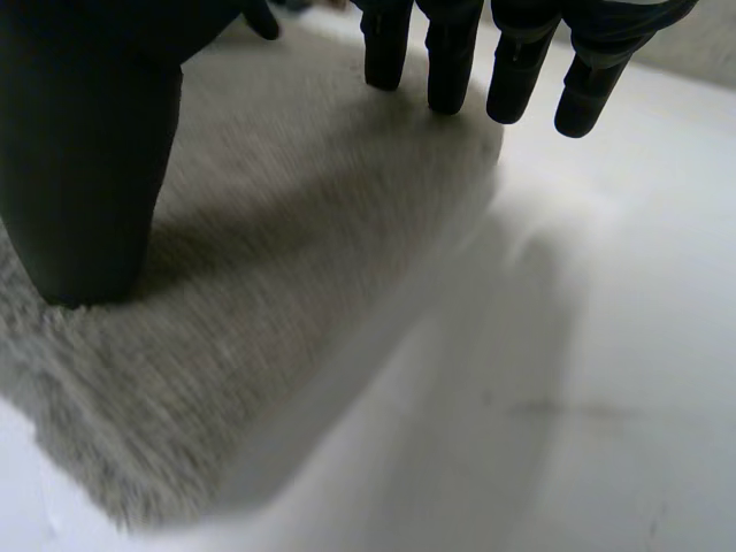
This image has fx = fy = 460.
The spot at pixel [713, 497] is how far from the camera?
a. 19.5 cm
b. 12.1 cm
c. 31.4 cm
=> b. 12.1 cm
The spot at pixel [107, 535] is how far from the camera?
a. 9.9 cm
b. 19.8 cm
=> a. 9.9 cm
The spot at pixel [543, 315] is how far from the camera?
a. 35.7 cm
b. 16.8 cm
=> b. 16.8 cm
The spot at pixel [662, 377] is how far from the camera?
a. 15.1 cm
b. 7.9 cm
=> a. 15.1 cm
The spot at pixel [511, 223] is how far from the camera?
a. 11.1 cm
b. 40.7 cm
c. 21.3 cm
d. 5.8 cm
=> c. 21.3 cm
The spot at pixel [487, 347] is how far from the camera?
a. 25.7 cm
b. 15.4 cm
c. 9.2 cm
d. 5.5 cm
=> b. 15.4 cm
